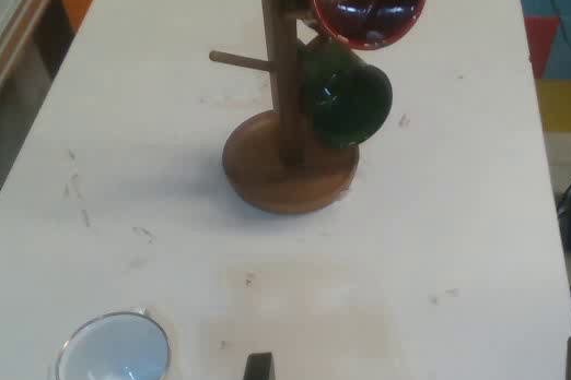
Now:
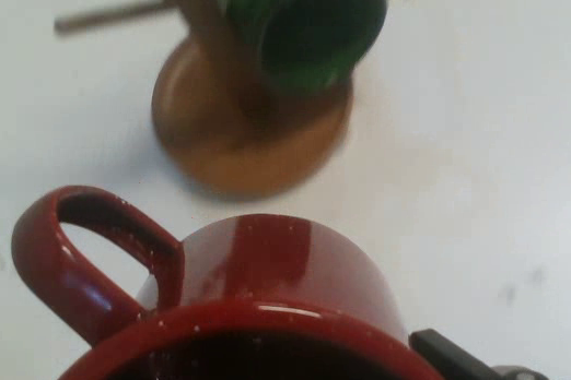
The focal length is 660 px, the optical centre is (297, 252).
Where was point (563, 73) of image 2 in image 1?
[491, 187]
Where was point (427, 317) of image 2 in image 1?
[382, 303]
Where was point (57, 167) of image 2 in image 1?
[145, 175]
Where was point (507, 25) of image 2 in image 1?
[460, 156]
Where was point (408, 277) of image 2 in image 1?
[373, 279]
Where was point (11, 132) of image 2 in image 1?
[118, 150]
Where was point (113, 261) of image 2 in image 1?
[170, 235]
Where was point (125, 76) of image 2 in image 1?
[206, 135]
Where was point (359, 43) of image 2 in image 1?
[371, 125]
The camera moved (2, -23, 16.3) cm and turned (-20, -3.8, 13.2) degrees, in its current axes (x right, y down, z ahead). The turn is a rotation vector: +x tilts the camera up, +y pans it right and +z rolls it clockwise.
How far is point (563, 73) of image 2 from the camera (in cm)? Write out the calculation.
Same point in image 1: (491, 187)
Lens distortion: small
Without the rotation = (491, 187) rotated by (20, 3.8, -13.2) degrees = (514, -124)
Parallax in y = -124 − 73 = -197 px
Pixels from centre = -124 − 252 = -376 px
Depth = (focal length × move down − pixels from centre × move ahead) / parallax = (660 × (-23) − (-376) × 16.3) / (-197) = (-15180 − (-6128.8)) / (-197) = -9051.2 / (-197) = 45.9 cm
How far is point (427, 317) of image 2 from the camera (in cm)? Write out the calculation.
Same point in image 1: (382, 303)
Lens distortion: small
Without the rotation = (382, 303) rotated by (20, 3.8, -13.2) degrees = (414, 42)
Parallax in y = 42 − 317 = -275 px
Pixels from centre = 42 − 252 = -210 px
Depth = (focal length × move down − pixels from centre × move ahead) / parallax = (660 × (-23) − (-210) × 16.3) / (-275) = (-15180 − (-3423)) / (-275) = -11757 / (-275) = 42.8 cm
